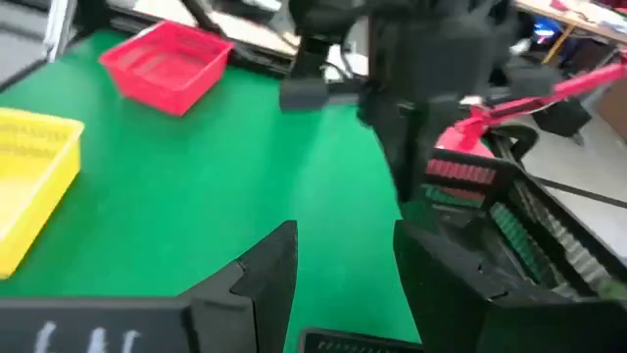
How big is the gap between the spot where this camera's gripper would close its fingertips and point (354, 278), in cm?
25.5

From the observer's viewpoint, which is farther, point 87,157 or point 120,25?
point 120,25

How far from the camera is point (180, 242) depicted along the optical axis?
1.065ft

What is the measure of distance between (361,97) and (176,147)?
0.922ft

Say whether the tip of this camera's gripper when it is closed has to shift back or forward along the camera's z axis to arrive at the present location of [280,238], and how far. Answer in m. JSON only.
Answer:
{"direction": "back", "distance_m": 0.022}

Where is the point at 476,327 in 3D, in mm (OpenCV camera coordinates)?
(31, 29, 61)

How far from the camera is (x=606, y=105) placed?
8.729ft

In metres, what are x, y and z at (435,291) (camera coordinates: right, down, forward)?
(0.029, 0.028, 0.076)

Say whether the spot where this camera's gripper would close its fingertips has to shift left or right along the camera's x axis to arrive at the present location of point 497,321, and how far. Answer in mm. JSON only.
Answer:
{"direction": "right", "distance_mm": 21}

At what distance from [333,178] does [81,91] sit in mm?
368

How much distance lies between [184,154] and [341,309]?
10.46 inches

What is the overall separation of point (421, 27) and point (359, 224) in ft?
0.903

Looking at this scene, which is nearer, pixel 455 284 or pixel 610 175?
pixel 455 284

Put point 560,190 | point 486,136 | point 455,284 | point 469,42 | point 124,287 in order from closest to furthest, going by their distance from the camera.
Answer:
point 455,284 < point 469,42 < point 124,287 < point 486,136 < point 560,190

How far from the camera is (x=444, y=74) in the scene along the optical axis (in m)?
0.165

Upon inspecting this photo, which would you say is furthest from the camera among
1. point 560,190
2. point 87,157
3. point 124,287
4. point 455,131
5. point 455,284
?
point 560,190

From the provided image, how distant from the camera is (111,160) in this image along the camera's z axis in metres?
0.369

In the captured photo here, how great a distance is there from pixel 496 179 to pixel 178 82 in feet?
1.543

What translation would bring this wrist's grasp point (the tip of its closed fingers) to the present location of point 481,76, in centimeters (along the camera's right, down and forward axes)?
(7.8, -7.2, 5.8)

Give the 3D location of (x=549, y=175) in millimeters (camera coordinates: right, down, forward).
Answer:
(1458, -16, 1956)

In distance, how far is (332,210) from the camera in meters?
0.402

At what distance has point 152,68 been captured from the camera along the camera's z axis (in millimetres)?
493

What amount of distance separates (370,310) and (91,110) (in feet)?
1.404

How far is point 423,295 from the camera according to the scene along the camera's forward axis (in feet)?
0.271

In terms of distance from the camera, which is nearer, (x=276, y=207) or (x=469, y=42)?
(x=469, y=42)

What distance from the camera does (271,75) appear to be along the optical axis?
22.28 inches

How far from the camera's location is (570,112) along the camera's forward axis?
228.0 cm
